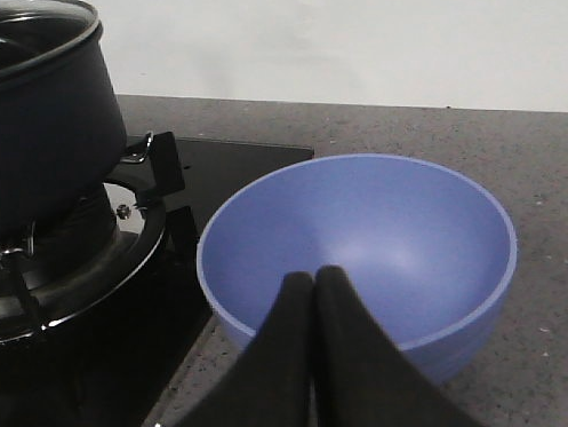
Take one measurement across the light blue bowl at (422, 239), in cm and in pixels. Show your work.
True span ≈ 14.5 cm
Edge pixels: (204, 231), (508, 286)
Span in pixels = √((508 - 204)² + (286 - 231)²) = 309 px
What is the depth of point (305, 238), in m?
0.329
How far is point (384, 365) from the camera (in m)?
0.077
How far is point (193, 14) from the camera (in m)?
0.572
